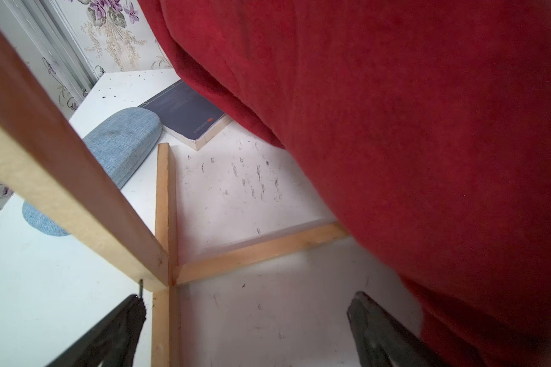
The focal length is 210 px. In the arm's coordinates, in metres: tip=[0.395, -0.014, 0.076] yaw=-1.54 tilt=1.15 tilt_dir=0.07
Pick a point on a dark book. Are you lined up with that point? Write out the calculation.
Dark book: pixel (191, 117)
Spot straight below the gripper: (256, 325)
Offset right in the image ≈ -0.075 m
Offset up in the image ≈ 0.212 m
Image right, in the arm's axes = (cos(yaw), sin(yaw)) = (cos(-1.54), sin(-1.54)) = (0.031, -1.000)
Image up, in the arm's axes = (-sin(yaw), cos(yaw)) = (1.000, 0.031)
Move = offset right × image right + offset up × image up = -0.075 × (0.031, -1.000) + 0.212 × (1.000, 0.031) = (0.210, 0.082) m
New position = tip + move = (0.395, -0.014) + (0.210, 0.082) = (0.605, 0.068) m
Length of the move = √(0.210² + 0.082²) = 0.225 m
Lined up (within 0.02 m)? 0.225 ≥ 0.02, so no
